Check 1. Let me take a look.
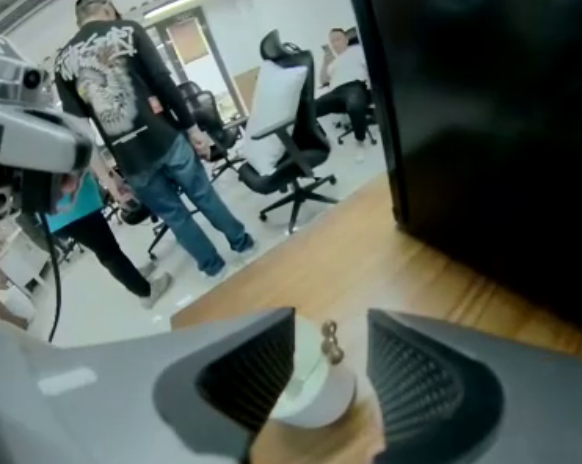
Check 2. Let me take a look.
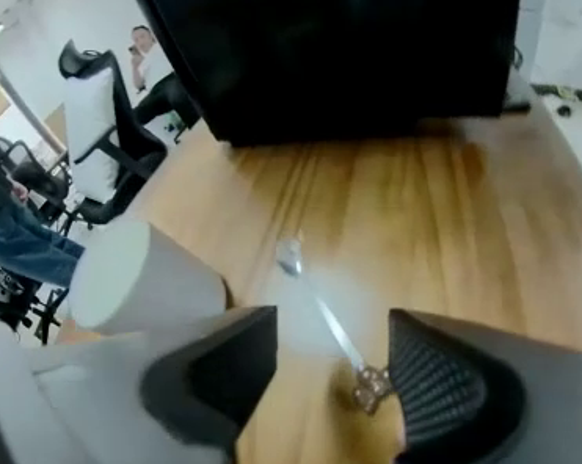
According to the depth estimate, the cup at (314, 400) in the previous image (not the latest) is 15.5 centimetres from the camera.
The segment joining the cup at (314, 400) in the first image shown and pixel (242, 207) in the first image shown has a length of 203.5 centimetres.
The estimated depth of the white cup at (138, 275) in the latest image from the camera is 13.1 centimetres.
